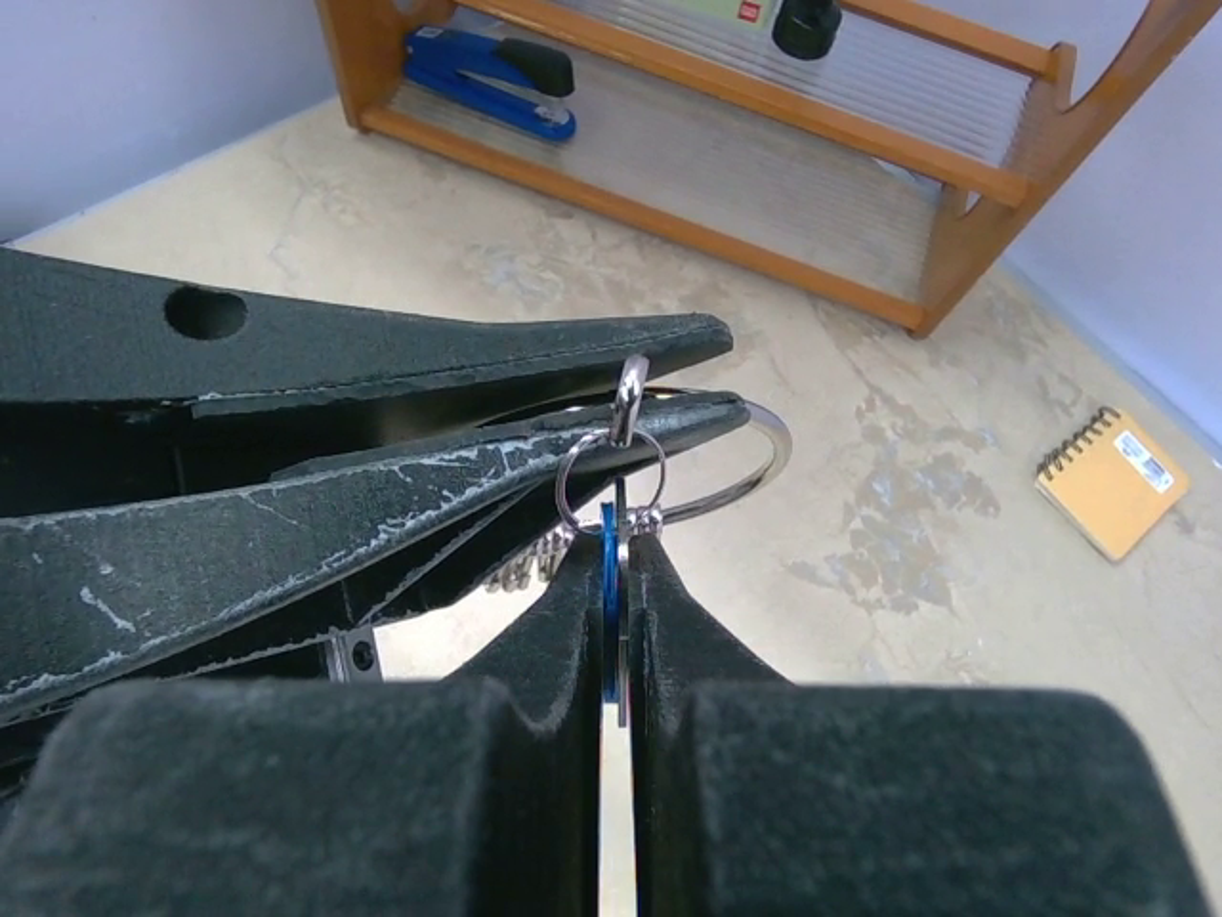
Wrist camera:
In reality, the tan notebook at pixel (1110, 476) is 3.4 in wide.
